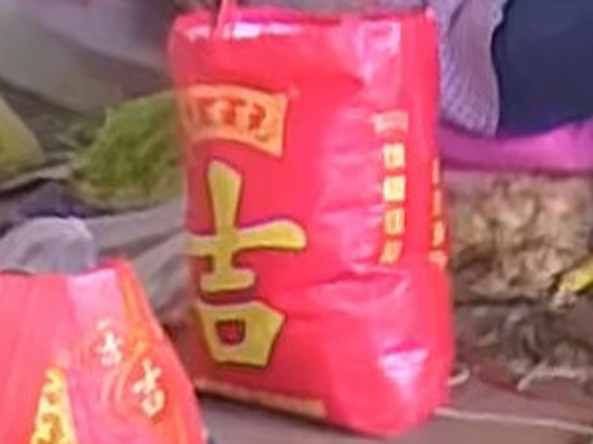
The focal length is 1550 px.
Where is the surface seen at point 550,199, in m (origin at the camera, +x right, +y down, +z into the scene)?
(0.274, -0.025, 1.653)

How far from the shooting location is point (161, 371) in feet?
2.327

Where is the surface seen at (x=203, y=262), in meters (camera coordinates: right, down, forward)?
(-0.087, 0.038, 1.471)

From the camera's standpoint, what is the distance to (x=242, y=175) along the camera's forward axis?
1446 mm

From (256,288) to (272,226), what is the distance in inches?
2.65

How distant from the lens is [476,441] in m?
1.439

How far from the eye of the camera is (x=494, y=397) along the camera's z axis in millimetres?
1488

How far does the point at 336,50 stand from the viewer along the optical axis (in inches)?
57.34

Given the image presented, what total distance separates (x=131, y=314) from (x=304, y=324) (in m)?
0.766

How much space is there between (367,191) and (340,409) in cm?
21.1

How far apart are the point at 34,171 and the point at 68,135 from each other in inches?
6.66

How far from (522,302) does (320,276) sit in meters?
0.379

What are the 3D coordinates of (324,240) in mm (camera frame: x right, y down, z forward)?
(26, 17, 1435)

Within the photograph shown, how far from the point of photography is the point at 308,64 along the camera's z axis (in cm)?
144.7

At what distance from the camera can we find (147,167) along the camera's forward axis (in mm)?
2209

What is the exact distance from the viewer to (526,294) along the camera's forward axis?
1757 millimetres

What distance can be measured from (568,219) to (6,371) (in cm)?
110.3

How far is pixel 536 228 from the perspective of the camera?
1.680 m
